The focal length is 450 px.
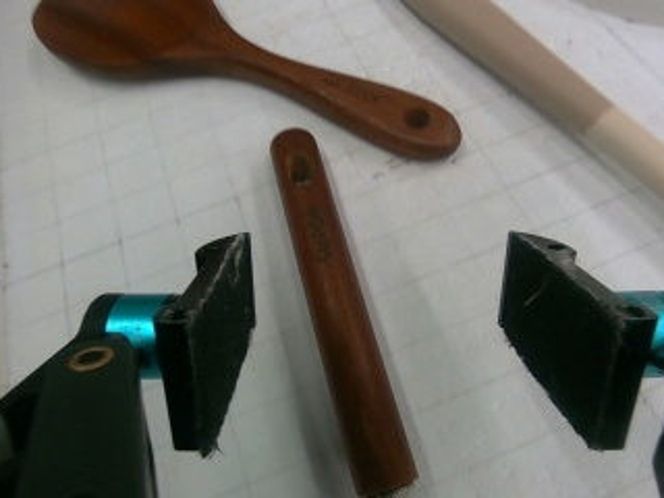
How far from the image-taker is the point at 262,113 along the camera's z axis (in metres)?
0.194

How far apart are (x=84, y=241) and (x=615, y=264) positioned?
195mm

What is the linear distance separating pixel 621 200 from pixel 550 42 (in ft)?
0.262

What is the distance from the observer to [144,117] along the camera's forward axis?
0.660ft

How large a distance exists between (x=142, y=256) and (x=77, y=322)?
0.032m

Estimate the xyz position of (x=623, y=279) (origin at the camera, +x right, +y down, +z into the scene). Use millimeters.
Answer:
(96, 10, 148)

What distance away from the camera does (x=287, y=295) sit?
158 mm

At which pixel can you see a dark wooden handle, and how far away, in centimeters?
(328, 281), 14.4 centimeters

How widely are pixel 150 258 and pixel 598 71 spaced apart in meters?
0.194

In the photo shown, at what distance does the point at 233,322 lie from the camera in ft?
0.292

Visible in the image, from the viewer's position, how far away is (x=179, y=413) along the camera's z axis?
0.234 feet

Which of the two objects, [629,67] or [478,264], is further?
[629,67]

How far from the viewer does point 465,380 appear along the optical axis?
0.460ft

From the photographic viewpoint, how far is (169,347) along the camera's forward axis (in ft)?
0.228

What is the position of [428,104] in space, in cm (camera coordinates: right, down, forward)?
(3.6, -5.4, 16.9)

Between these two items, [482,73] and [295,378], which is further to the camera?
[482,73]

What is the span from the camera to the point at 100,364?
64mm

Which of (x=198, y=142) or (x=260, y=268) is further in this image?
(x=198, y=142)
